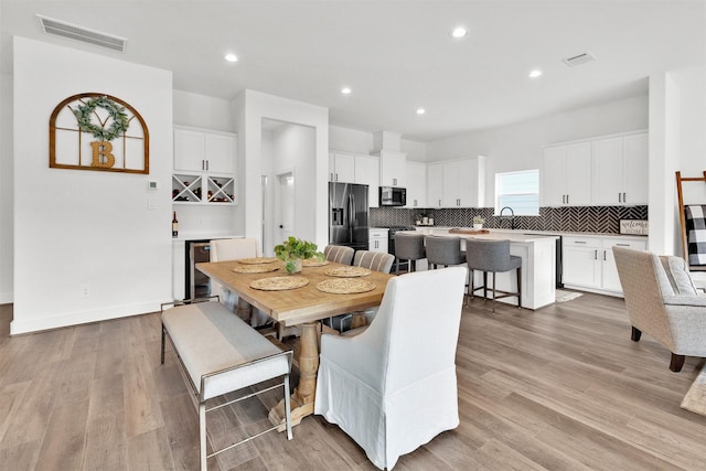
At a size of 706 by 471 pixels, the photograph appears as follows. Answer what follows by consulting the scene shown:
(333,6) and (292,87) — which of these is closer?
(333,6)

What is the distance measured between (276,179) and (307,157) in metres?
1.44

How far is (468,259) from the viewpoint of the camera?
4.02 metres

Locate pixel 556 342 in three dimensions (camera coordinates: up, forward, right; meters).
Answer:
(-0.97, 3.06, 1.84)

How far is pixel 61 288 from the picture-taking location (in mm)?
3471

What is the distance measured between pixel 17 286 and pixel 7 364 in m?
1.06

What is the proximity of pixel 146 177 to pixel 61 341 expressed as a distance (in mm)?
1853

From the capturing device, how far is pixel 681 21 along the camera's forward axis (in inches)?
115

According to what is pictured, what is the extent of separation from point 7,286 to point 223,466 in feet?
15.5

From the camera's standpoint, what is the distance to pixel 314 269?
264 centimetres

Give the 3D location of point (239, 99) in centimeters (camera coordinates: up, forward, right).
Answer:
(189, 470, -158)

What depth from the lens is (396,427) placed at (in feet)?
4.96

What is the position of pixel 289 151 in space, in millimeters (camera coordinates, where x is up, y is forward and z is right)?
(1487, 5988, -1125)

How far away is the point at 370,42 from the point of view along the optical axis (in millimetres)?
3303

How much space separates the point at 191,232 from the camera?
15.6ft

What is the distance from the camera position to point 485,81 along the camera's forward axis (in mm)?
4223

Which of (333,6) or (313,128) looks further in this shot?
(313,128)

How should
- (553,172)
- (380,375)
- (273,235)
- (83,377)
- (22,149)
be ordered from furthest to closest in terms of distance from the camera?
(273,235)
(553,172)
(22,149)
(83,377)
(380,375)

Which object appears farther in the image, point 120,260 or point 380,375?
point 120,260

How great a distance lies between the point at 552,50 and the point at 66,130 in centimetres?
502

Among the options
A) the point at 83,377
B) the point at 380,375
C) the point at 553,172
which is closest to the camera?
the point at 380,375

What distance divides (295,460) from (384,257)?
61.4 inches

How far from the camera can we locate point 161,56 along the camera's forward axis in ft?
11.9
